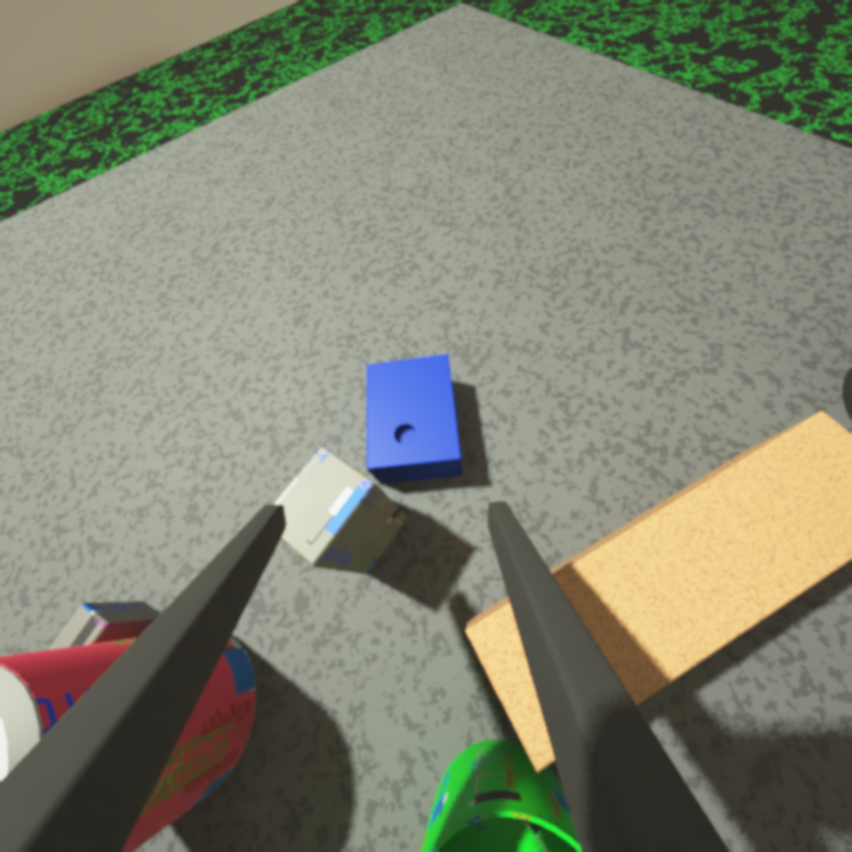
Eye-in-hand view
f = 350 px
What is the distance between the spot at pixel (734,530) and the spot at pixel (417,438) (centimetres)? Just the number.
14.6
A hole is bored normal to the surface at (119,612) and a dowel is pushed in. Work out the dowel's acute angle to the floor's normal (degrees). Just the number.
90
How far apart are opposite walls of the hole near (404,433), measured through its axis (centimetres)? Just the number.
1.3
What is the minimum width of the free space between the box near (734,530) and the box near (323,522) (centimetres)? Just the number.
5.9
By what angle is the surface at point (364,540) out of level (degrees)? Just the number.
90
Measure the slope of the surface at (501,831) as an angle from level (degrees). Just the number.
0
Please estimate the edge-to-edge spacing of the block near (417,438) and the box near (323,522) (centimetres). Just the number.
0.7
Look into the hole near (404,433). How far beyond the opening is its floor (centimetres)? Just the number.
0.6
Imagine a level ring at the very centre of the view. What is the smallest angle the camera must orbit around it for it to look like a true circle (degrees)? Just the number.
26
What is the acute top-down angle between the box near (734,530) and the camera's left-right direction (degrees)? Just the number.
28
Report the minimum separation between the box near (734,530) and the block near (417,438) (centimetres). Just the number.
7.0
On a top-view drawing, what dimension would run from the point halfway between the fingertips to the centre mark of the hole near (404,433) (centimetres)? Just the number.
5.8
